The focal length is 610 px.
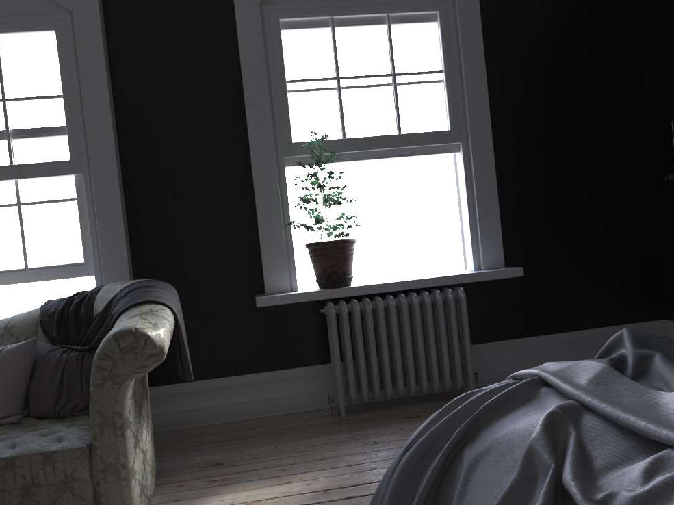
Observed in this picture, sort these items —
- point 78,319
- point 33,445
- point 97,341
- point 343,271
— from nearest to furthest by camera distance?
1. point 33,445
2. point 97,341
3. point 78,319
4. point 343,271

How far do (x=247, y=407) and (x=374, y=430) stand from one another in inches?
42.2

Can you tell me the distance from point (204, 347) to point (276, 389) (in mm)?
615

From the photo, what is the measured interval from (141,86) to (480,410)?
355 cm

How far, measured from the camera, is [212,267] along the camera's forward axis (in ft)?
14.7

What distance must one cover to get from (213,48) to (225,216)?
124 cm

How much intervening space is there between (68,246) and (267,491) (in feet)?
7.71

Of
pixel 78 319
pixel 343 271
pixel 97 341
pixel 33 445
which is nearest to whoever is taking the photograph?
pixel 33 445

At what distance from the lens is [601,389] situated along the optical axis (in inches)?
71.9

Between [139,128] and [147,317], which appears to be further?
[139,128]

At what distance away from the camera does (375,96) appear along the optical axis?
4585 millimetres

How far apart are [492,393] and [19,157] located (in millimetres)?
3657

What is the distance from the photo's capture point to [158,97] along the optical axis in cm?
444

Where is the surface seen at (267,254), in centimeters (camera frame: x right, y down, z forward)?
(-51, 1, 441)

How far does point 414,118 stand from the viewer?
463 cm

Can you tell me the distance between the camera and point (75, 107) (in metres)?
4.25

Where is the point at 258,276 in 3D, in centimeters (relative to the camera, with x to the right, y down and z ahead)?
(-59, 18, 454)

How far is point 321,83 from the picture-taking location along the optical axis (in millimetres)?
4526

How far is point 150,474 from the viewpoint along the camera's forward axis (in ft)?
10.3

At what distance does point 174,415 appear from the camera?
4.41 metres

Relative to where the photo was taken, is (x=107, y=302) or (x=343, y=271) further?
(x=343, y=271)

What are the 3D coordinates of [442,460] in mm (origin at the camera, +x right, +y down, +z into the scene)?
(330, 653, 1890)

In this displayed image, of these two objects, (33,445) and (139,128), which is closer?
(33,445)
